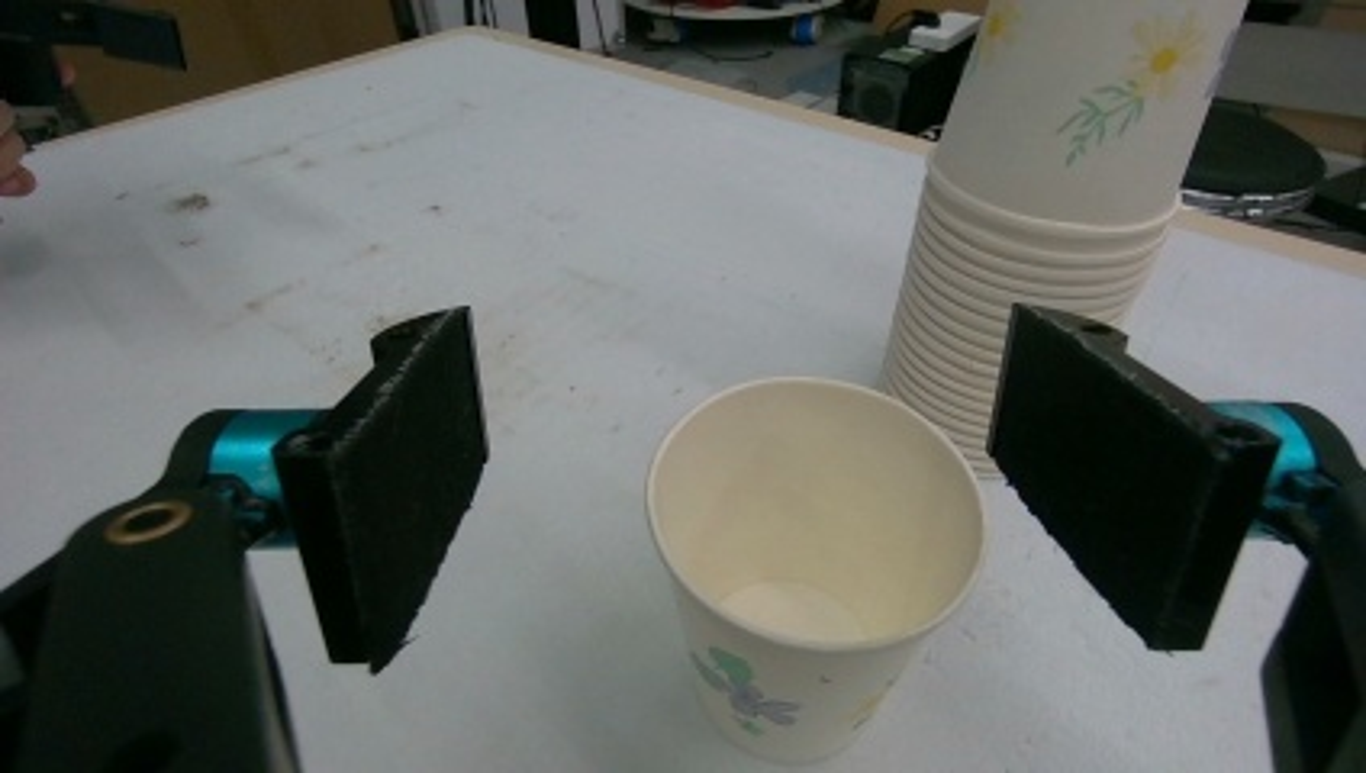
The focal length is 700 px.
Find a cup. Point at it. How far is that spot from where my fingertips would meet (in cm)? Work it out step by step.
Where the fingertips would meet: at (737, 426), depth ≈ 11.2 cm
Cup: at (816, 526), depth ≈ 20.2 cm
Ahead = object depth - fingertip depth = 20.2 - 11.2 = 9.0 cm
Right of the fingertips ≈ 3.0 cm
Down from the fingertips ≈ 3.4 cm
Straight-line distance = sqrt(ahead^2 + right^2 + down^2) = sqrt(9.0^2 + 3.0^2 + 3.4^2) = 10.1 cm
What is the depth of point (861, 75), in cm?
157.4
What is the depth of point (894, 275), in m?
0.356
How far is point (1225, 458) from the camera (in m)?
0.066
